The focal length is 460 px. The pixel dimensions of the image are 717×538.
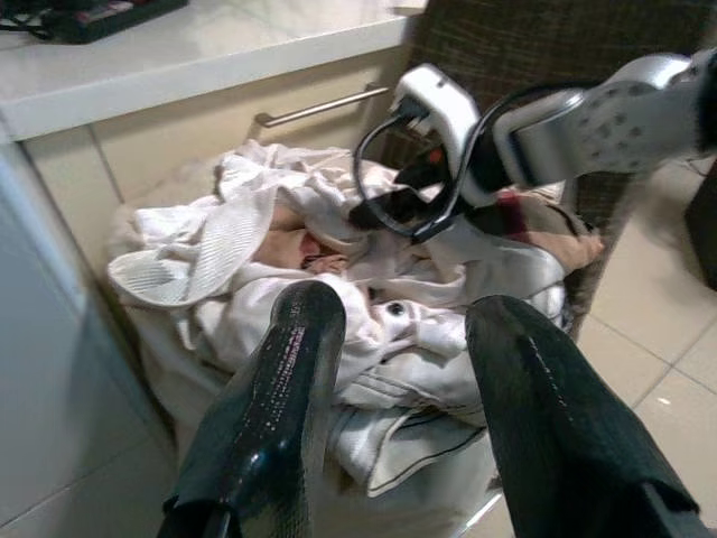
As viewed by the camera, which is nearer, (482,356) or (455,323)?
(482,356)

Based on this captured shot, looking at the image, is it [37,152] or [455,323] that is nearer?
[455,323]

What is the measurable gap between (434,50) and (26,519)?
67.9cm

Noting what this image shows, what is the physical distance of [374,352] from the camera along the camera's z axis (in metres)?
0.284

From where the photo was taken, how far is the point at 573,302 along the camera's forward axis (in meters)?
0.548

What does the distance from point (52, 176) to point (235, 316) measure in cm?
30.8

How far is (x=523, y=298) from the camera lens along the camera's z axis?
338mm

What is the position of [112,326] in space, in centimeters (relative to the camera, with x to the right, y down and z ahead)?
(-20.8, 4.2, 37.8)

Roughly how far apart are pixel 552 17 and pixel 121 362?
22.19 inches

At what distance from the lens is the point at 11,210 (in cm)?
25.7

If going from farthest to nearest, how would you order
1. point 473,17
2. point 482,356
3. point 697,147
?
point 473,17, point 697,147, point 482,356

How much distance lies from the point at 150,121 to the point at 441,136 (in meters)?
0.336

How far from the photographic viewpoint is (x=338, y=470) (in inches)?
12.20

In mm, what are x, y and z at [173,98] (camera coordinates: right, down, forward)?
(-208, -196, 494)

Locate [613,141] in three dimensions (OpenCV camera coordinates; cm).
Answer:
(15.5, -8.3, 27.6)

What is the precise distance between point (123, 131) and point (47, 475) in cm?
33.7

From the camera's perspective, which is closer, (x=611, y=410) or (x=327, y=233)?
(x=611, y=410)

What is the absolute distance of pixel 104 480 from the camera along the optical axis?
422mm

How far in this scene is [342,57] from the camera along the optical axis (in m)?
0.608

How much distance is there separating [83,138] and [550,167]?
0.446 m

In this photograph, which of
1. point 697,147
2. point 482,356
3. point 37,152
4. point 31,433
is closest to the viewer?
point 482,356

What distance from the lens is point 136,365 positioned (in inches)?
16.19

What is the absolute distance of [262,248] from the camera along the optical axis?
1.212 feet
